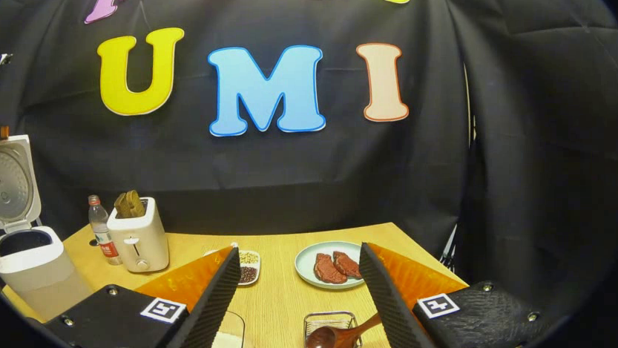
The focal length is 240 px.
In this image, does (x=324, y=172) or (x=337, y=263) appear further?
(x=324, y=172)

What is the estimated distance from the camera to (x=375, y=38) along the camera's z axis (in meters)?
0.691

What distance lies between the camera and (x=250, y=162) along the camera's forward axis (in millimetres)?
714

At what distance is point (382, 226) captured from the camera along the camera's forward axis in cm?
78.9

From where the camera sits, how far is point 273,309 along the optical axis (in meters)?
0.427

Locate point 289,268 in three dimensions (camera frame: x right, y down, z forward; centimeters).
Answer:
(-4.7, 28.4, 58.5)

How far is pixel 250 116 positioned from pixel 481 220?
35.41 inches

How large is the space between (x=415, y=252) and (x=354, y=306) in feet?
0.905

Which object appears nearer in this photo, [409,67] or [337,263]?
[337,263]

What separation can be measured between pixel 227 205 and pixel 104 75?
678 mm

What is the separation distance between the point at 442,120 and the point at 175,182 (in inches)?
37.55

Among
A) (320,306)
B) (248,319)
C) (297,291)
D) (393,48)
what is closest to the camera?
(248,319)

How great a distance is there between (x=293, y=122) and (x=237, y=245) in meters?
0.464

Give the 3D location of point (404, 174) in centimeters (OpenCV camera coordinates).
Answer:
(34.4, 0.7, 81.2)

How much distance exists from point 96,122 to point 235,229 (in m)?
0.648

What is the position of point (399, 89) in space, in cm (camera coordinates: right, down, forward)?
(32.0, -32.4, 74.0)

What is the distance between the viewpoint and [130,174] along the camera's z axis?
24.82 inches

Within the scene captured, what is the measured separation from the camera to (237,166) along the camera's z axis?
27.91 inches

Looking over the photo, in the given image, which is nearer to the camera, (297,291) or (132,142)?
(297,291)

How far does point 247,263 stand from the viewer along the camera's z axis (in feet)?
1.924

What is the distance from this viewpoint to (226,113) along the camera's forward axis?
66.6 cm

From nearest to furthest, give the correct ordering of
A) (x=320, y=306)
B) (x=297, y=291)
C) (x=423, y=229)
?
(x=320, y=306), (x=297, y=291), (x=423, y=229)

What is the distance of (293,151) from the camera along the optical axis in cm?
73.0
